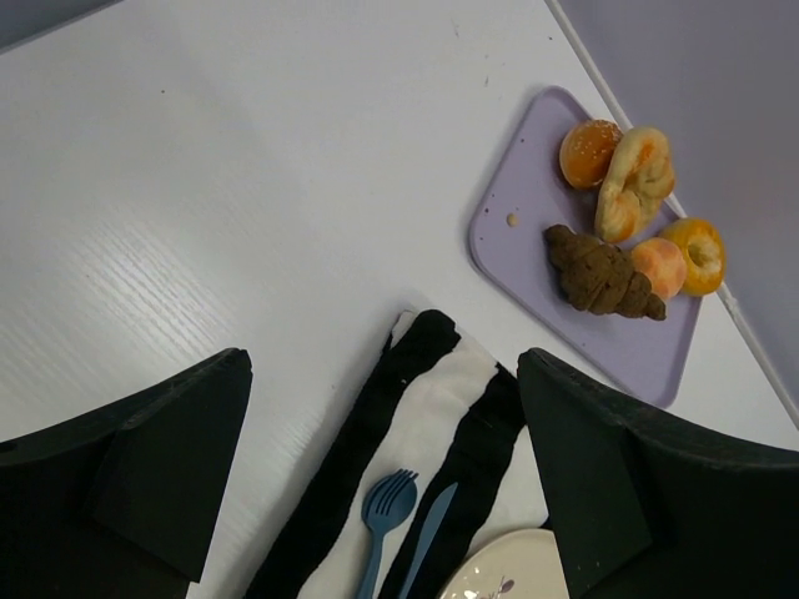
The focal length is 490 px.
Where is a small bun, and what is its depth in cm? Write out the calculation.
Position in the image: (589, 144)
Edges: (572, 186), (600, 120)
Apparent size = √((600 - 572)² + (186 - 120)²) = 72 px
True size ≈ 6.6 cm
Distance from the camera = focal length · true size / apparent size = 490 · 6.6 / 72 = 44.9 cm
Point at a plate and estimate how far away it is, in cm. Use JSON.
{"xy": [517, 567], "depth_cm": 39.0}
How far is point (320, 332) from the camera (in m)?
0.342
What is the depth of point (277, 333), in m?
0.326
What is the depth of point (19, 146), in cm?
26.6
